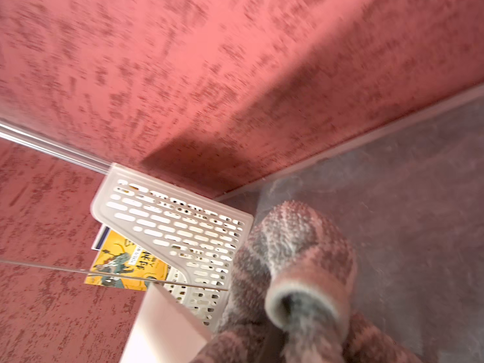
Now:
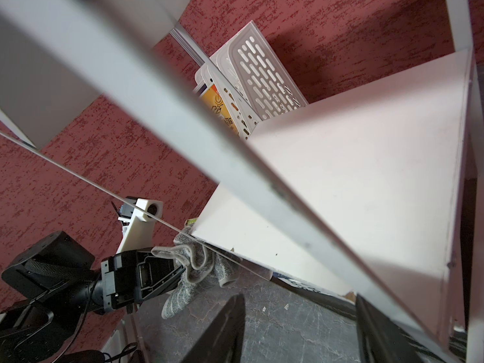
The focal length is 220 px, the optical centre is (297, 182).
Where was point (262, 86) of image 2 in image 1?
[157, 224]
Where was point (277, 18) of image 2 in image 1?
[162, 127]
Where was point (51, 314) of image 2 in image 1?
out of view
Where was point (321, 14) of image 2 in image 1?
[201, 116]
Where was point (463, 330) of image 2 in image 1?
out of view
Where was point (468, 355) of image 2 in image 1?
out of view
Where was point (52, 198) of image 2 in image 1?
out of view
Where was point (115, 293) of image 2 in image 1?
out of view
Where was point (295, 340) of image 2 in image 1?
out of view
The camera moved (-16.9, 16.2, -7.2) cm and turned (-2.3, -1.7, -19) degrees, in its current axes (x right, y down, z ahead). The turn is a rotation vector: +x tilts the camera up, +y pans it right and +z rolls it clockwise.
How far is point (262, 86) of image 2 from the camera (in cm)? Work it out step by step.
Match in image 1: (157, 224)
Lens distortion: small, but non-square pixels can throw off triangulation
Depth ≈ 47.1 cm
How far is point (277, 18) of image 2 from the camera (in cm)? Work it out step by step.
Match in image 1: (162, 127)
Lens distortion: small, but non-square pixels can throw off triangulation
Depth ≈ 53.6 cm
